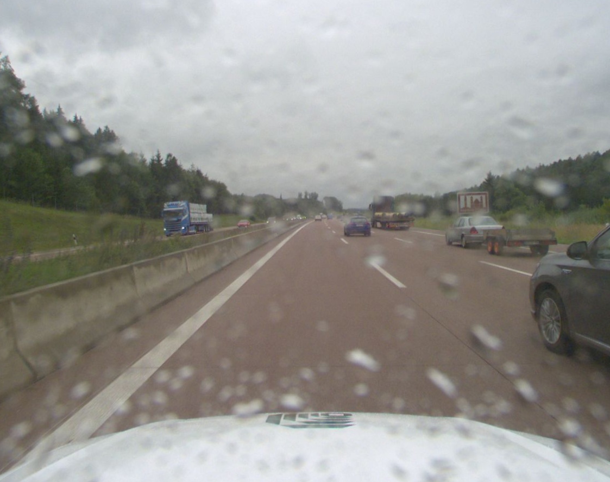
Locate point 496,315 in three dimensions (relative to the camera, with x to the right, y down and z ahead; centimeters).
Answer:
(284, 108, 792)

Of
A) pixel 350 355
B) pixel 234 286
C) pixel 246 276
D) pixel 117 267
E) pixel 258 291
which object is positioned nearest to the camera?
pixel 350 355

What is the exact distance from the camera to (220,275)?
14.1 m

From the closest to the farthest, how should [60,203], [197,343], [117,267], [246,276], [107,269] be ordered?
1. [197,343]
2. [107,269]
3. [117,267]
4. [246,276]
5. [60,203]

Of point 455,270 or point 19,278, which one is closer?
point 19,278

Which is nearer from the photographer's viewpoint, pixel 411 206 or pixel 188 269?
pixel 188 269

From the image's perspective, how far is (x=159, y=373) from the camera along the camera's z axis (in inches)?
204

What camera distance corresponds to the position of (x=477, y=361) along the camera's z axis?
556 centimetres

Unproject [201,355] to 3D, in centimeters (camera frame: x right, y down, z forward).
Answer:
(-116, 124, 594)

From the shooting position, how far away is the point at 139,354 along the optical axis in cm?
596

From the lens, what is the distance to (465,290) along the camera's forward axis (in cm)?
1066

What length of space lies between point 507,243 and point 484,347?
1326 centimetres

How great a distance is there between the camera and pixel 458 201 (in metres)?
50.5

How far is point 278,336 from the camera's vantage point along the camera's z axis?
6.80 metres

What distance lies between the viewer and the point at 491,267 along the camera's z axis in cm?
1509

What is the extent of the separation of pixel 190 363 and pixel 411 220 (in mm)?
45667

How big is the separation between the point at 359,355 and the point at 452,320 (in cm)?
227

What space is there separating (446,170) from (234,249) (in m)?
36.7

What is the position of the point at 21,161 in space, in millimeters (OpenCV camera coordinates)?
(-36642, -10250, 67234)

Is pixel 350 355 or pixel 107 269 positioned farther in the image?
pixel 107 269

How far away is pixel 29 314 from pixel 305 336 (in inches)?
126

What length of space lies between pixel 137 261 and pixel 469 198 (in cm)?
4575

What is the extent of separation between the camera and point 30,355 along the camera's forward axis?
518 cm
